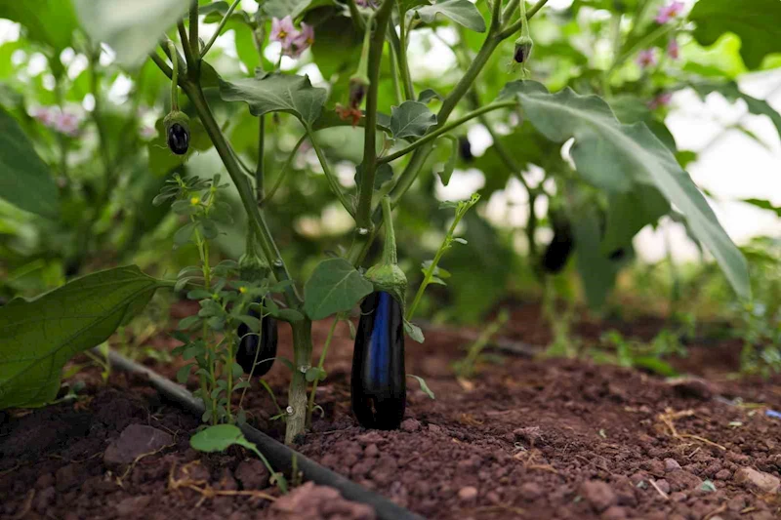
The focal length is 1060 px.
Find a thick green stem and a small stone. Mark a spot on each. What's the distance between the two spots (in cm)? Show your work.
Thick green stem: at (242, 190), depth ≈ 104.4 cm
Small stone: at (135, 445), depth ≈ 99.4 cm
Difference across the image ≈ 26.0 cm
Depth difference = 104.4 − 99.4 = 5.0 cm
Distance = √(difference across the image² + depth difference²) = √(26.0² + 5.0²) = 26.5 cm
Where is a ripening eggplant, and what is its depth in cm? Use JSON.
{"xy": [382, 341], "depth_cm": 101.1}
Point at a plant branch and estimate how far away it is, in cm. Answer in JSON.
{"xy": [446, 129], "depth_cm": 95.9}
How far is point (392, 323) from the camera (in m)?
1.013
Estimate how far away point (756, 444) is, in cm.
114.4
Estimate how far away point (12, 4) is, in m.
1.292
